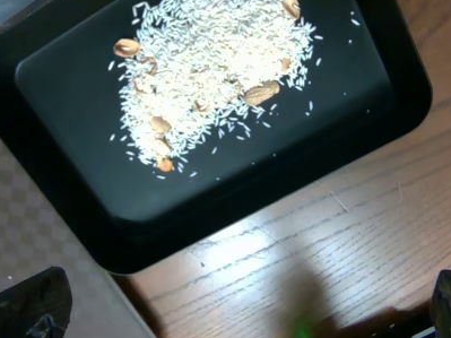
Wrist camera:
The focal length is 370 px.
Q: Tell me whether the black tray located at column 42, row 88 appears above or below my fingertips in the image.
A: above
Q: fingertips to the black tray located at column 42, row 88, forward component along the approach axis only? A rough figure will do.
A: 20 cm
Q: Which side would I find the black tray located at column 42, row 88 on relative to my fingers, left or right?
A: left
